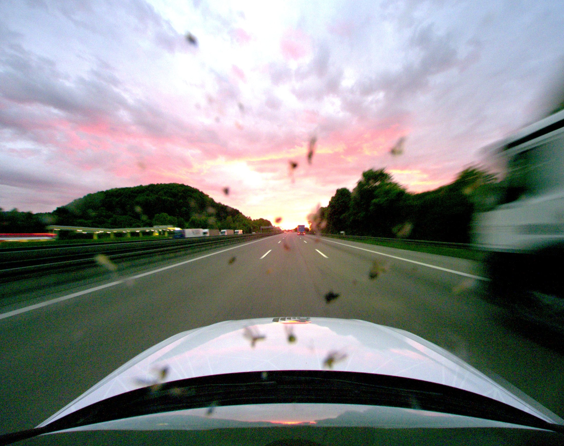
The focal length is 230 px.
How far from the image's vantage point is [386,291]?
5724 millimetres

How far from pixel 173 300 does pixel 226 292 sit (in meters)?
1.24

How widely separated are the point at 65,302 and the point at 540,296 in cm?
876

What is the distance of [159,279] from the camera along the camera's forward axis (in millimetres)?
7803

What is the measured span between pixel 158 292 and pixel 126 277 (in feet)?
10.1

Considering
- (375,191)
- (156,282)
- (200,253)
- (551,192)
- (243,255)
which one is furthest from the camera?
(375,191)

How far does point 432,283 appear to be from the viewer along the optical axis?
6534mm

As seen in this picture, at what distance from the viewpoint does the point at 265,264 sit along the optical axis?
1090 centimetres

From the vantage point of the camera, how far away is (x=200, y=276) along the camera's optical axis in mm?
8338

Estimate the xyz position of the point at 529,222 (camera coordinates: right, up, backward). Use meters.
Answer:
(3.63, 0.01, -3.29)

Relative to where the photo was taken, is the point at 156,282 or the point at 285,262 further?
the point at 285,262

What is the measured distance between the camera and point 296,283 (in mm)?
6845

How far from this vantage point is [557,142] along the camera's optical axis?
2.89 m

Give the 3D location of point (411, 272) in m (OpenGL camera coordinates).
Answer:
(4.63, -1.74, -8.09)

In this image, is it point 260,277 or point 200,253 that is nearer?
point 260,277

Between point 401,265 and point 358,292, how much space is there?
5.23m

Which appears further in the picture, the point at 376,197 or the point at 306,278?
the point at 376,197

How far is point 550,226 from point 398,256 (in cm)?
1130

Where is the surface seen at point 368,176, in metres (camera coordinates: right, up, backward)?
(15.07, 7.84, -39.87)

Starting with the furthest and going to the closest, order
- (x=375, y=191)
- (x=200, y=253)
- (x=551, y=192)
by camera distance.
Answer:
1. (x=375, y=191)
2. (x=200, y=253)
3. (x=551, y=192)

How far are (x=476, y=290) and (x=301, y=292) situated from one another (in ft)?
14.3

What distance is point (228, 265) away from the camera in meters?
10.9

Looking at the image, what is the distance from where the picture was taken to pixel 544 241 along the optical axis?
301 cm
